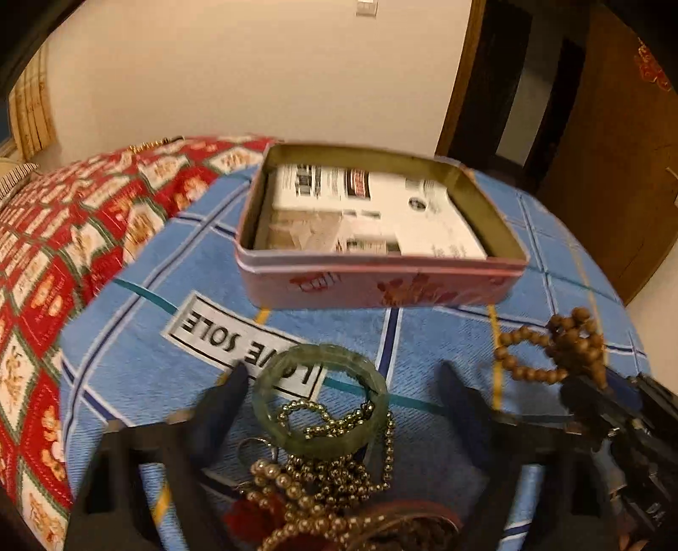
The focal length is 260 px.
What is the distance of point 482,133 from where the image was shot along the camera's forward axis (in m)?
2.13

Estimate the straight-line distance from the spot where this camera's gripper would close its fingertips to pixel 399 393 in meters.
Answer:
0.04

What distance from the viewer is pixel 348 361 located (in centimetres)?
13.2

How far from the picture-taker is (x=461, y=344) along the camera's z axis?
158 millimetres

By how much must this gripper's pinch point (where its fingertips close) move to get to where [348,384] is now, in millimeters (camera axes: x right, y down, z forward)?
(4, 15, 4)

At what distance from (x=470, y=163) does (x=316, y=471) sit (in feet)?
10.29

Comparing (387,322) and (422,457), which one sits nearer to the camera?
(422,457)

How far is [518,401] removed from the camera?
132 mm

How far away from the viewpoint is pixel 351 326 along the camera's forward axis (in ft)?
0.52

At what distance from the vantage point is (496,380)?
0.14 m

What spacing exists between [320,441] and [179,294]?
0.12m

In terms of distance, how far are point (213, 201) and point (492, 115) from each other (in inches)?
118.62

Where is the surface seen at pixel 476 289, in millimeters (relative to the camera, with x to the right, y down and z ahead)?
(94, -2, 165)

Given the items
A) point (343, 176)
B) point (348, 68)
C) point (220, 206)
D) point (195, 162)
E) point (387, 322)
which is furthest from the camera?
point (348, 68)

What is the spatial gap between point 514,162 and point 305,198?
3268 mm

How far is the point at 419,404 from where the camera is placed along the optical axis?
0.13m

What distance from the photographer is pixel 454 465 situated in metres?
0.11

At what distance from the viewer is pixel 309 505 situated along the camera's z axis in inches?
3.17

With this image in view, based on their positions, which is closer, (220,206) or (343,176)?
(220,206)

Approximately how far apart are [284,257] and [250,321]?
0.05 m

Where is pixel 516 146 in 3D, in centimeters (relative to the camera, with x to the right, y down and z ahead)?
(200.8, -167.4, 213.8)

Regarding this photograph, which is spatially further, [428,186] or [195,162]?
[195,162]

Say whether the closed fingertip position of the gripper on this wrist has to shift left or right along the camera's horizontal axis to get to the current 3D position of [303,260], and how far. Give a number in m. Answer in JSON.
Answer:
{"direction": "left", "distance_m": 0.019}

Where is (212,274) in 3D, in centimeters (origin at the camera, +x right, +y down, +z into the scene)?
(-8.7, -1.2, 16.2)

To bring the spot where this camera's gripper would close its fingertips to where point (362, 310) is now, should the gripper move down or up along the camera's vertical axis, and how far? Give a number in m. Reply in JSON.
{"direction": "up", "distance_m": 0.023}

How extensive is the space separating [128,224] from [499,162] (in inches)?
130.15

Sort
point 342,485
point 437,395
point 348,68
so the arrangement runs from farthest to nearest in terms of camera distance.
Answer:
point 348,68, point 437,395, point 342,485
